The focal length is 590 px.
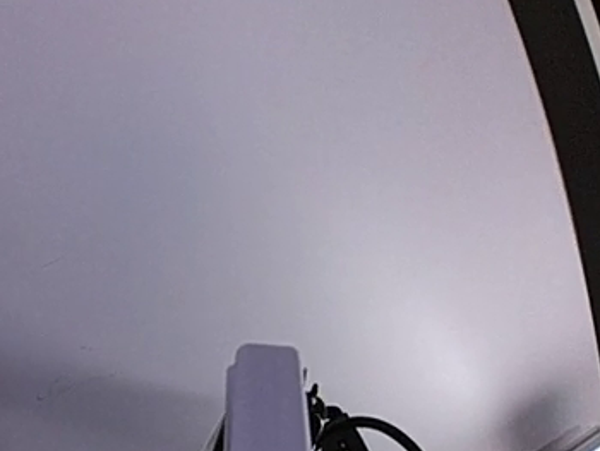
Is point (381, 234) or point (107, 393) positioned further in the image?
point (381, 234)

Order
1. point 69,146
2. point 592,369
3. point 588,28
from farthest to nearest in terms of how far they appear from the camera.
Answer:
point 588,28
point 592,369
point 69,146

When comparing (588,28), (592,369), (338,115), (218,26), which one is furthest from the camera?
(588,28)

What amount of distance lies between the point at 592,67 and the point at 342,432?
2559 millimetres

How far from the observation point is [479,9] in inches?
31.55

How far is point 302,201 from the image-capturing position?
2.395 ft

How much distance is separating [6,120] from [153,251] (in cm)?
23.7

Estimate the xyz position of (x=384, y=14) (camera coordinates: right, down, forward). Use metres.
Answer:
(0.117, -0.286, 0.755)

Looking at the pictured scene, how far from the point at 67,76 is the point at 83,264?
0.225m

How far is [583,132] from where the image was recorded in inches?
96.10

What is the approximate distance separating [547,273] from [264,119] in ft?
1.625

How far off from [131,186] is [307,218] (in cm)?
22.1

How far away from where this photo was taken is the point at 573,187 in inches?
99.07

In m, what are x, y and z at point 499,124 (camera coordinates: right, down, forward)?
(0.292, -0.150, 0.817)

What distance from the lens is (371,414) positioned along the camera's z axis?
30.42 inches

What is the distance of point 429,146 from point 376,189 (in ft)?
0.330

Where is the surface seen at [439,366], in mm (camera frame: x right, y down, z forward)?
(201, 198, 803)

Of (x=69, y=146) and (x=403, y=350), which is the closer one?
(x=69, y=146)

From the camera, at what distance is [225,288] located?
705 millimetres

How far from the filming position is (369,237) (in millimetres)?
759

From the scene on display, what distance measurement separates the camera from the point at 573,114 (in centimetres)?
243.6

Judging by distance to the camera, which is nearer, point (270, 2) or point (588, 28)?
point (270, 2)

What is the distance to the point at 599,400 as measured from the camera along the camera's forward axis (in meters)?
0.910
